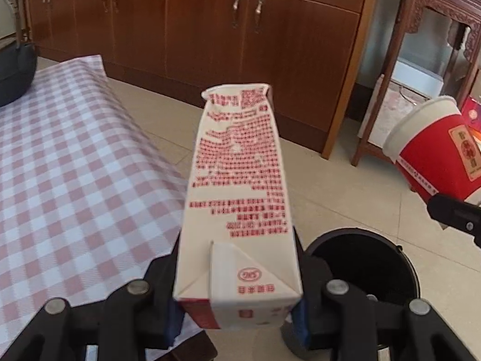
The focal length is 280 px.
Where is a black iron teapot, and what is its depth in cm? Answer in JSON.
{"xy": [4, 57], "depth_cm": 29.6}
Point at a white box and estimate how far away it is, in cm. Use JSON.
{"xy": [237, 278], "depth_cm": 7.5}
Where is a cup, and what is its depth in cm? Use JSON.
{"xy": [432, 146], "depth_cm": 15.5}
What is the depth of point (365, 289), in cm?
54.3
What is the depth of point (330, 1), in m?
0.744
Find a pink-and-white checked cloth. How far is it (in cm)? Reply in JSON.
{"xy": [7, 209], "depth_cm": 19.9}
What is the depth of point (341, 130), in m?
1.243
